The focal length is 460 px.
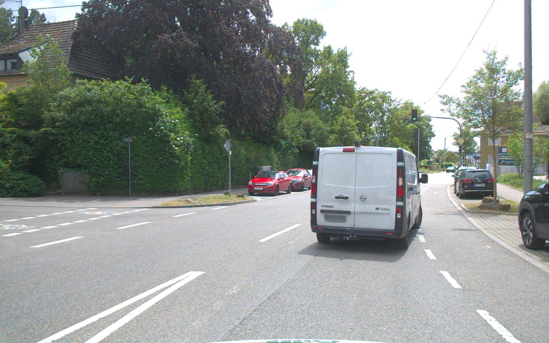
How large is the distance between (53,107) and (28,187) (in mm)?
4133

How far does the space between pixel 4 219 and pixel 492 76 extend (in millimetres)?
18328

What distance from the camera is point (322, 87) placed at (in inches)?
2277

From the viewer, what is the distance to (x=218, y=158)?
29.0 metres

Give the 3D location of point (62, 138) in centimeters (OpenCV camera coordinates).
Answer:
(-1053, -139, 2248)

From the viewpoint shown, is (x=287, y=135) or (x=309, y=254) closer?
(x=309, y=254)

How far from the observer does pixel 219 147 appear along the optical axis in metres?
29.3

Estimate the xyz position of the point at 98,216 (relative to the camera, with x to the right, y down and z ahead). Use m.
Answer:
(-6.15, 1.54, 15.76)

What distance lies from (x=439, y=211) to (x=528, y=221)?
8.01 m

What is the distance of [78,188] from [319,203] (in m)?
17.2

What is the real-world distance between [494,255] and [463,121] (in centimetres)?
1153

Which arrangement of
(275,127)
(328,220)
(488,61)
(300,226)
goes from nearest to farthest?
1. (328,220)
2. (300,226)
3. (488,61)
4. (275,127)

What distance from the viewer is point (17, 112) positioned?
78.9ft

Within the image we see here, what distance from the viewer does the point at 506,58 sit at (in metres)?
18.0

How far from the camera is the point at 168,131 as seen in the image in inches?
953

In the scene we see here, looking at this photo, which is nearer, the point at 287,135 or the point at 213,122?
the point at 213,122

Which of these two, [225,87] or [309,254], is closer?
[309,254]

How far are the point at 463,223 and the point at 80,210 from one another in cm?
1378

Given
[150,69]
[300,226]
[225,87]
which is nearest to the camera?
[300,226]

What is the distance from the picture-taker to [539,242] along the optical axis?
29.3 feet

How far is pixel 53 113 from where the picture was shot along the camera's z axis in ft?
76.1

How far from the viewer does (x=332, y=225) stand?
349 inches

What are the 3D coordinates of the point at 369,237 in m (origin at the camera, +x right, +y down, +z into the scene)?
(1.67, 1.21, 8.55)
